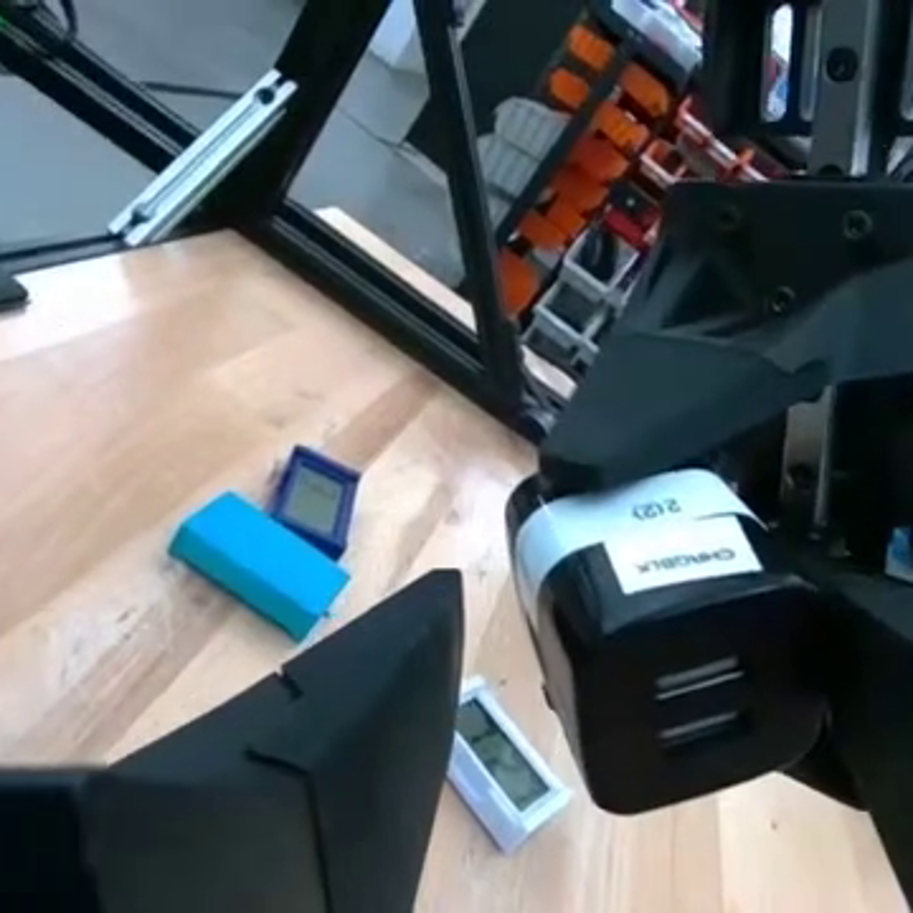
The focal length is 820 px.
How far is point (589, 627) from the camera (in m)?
0.093
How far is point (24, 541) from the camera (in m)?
0.272
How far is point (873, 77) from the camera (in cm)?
14.6
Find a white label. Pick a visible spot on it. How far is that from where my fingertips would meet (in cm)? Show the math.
Where the fingertips would meet: at (636, 599), depth: about 10.9 cm
White label: at (660, 551), depth: about 9.8 cm
Forward = object depth - fingertip depth = 9.8 - 10.9 = -1.1 cm
Right of the fingertips: about 0.2 cm
Down from the fingertips: about -0.8 cm
Straight-line distance = sqrt(forward^2 + right^2 + down^2) = sqrt((-1.1)^2 + 0.2^2 + (-0.8)^2) = 1.4 cm
